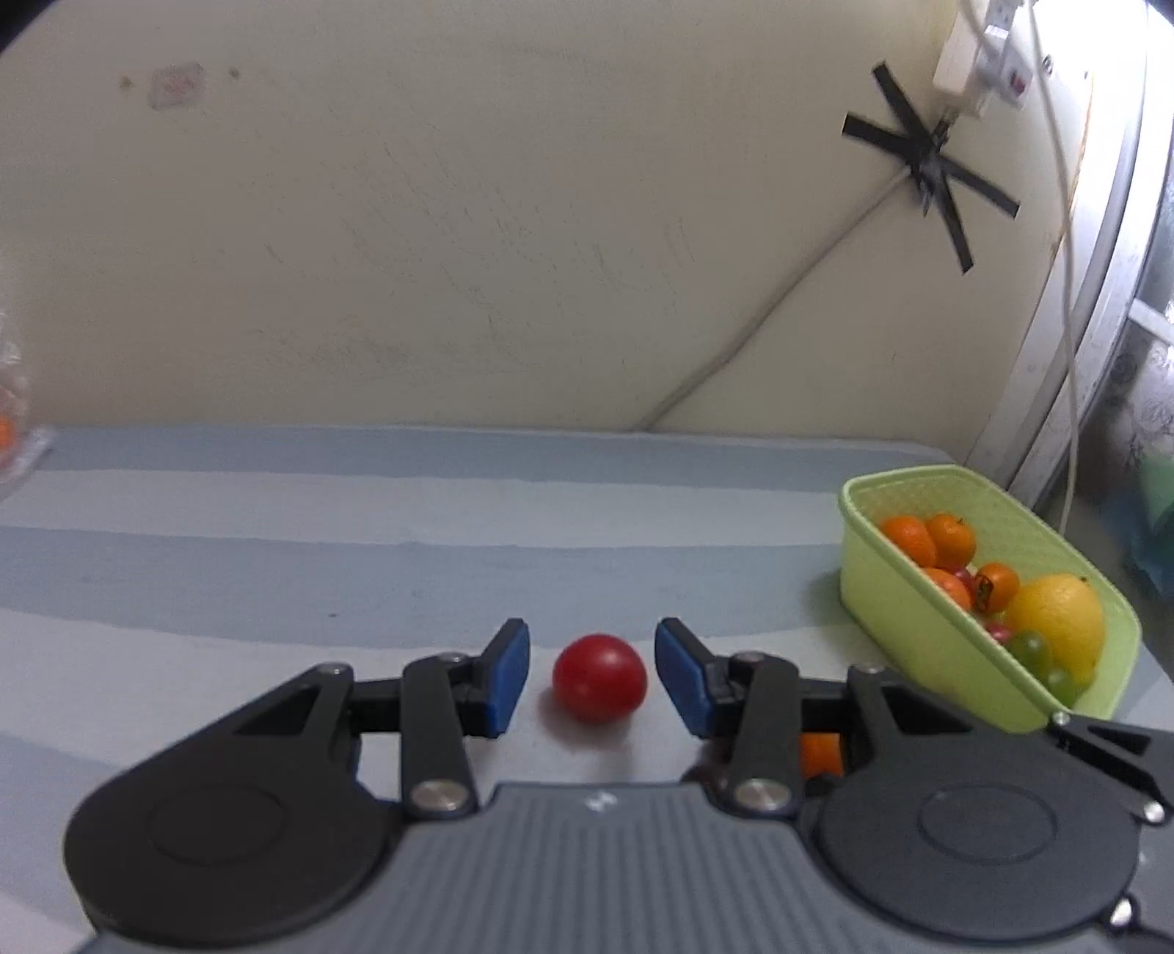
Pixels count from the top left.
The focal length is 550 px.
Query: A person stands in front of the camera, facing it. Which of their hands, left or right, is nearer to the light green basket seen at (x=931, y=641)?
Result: left
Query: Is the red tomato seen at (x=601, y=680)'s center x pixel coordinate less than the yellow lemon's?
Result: yes
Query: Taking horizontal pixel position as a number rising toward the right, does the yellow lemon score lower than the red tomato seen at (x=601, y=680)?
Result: no
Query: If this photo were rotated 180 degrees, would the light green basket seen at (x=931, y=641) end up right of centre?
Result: no
